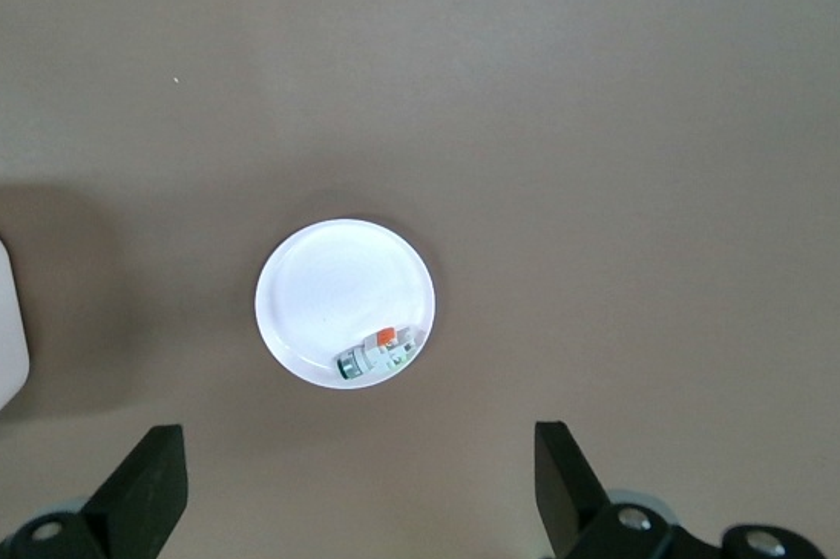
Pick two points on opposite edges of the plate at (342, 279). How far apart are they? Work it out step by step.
Real size ≈ 18.4 cm
Edge pixels: (256, 304), (434, 304)
Apparent size = 434 - 256 = 178 px
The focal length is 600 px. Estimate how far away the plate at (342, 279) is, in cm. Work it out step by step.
Depth = focal length × real size / apparent size = 600 × 18.4 / 178 = 62.0 cm
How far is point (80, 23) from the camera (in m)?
0.56
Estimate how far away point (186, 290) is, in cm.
62.0
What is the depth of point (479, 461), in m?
0.67
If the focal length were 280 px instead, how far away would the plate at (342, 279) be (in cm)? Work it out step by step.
Depth = focal length × real size / apparent size = 280 × 18.4 / 178 = 28.9 cm
